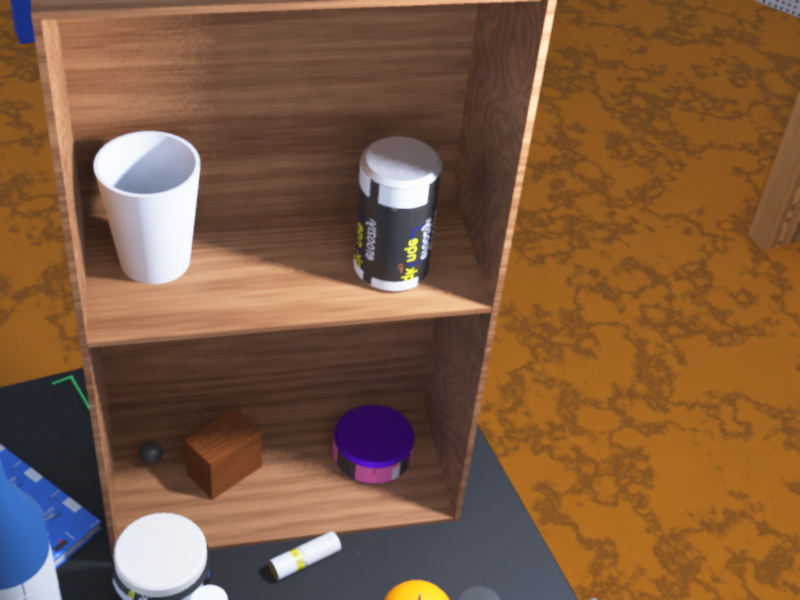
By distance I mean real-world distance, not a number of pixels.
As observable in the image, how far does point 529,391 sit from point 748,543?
0.481 metres

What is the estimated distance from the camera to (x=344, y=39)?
3.436ft

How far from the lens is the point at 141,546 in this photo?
1133 mm

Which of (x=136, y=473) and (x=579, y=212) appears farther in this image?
(x=579, y=212)

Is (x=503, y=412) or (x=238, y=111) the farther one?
(x=503, y=412)

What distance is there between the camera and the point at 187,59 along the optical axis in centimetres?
103.2

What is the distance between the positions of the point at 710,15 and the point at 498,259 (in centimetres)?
257.1

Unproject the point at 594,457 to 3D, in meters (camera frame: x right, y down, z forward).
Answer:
(0.352, 0.285, 2.289)

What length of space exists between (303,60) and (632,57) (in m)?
2.312

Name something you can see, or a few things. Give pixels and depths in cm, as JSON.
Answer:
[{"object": "jar", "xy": [160, 559], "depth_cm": 112.5}, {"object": "can", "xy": [373, 444], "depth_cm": 131.4}]

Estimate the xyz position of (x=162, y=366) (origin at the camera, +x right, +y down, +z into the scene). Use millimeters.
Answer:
(-241, 67, 1282)

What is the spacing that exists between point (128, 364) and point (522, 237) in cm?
154.0

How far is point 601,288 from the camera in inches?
102.64

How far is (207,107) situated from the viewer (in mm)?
1069

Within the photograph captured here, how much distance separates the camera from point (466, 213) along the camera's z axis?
114.5 cm

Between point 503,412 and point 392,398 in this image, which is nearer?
point 392,398

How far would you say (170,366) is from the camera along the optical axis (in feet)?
4.214

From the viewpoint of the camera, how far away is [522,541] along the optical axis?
129.1 centimetres
